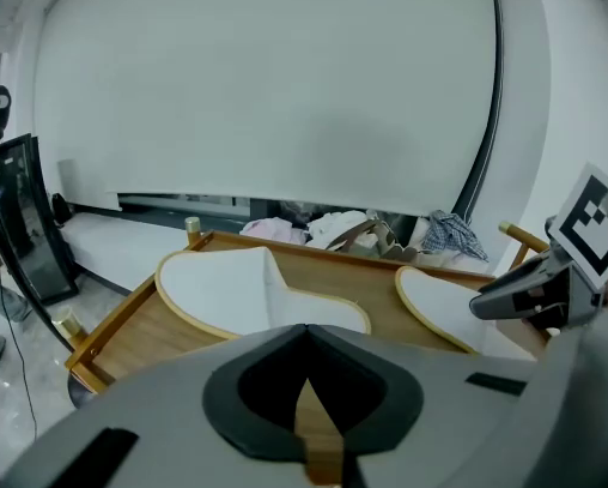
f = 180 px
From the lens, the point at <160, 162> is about 23.2 in away.
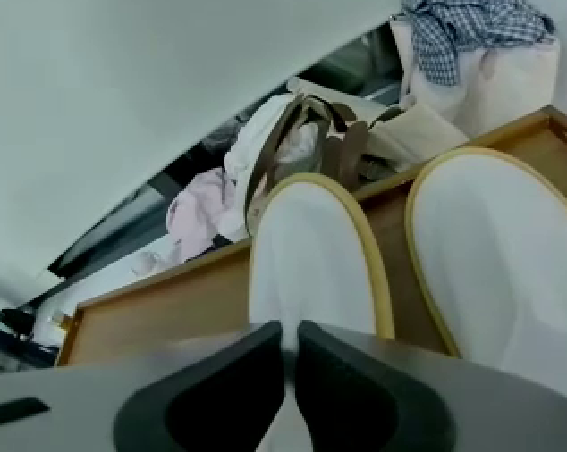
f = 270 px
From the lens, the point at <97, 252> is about 44.8 in away.
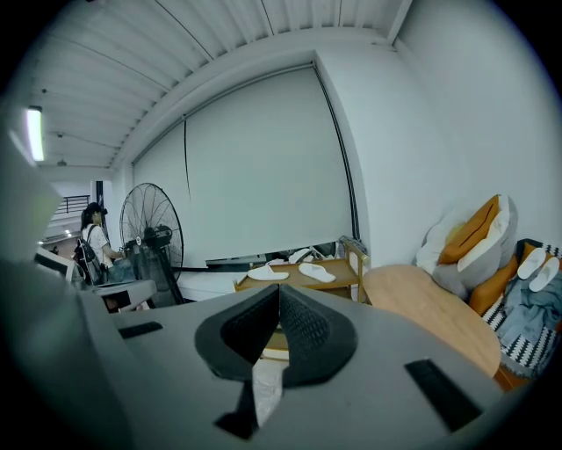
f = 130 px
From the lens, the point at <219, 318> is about 2.2 in away.
